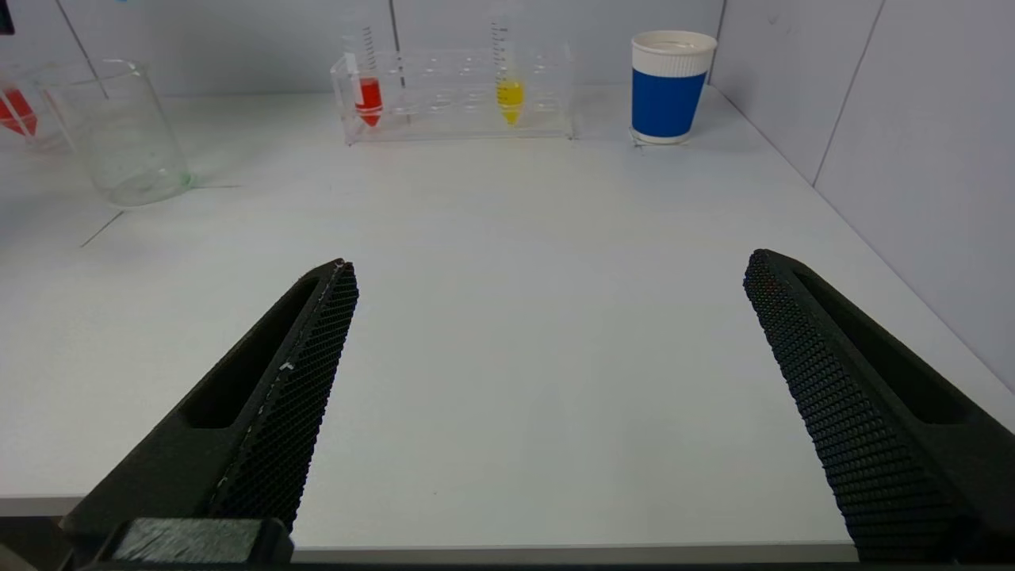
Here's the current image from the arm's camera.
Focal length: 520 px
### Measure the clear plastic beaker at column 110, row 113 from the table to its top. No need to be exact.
around 10 cm

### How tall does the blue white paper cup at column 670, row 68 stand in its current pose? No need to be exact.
around 9 cm

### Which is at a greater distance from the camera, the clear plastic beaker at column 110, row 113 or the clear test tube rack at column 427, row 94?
the clear test tube rack

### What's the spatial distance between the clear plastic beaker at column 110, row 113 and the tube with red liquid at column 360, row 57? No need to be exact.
around 22 cm

